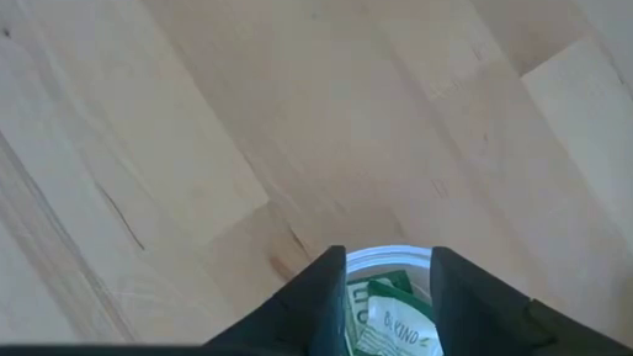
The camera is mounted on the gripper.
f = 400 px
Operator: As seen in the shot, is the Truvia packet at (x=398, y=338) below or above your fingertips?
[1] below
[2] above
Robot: 1
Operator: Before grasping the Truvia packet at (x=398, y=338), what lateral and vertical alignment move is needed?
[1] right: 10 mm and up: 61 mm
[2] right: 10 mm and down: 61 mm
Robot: 2
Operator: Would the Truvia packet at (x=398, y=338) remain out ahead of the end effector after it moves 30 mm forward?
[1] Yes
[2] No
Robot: 1
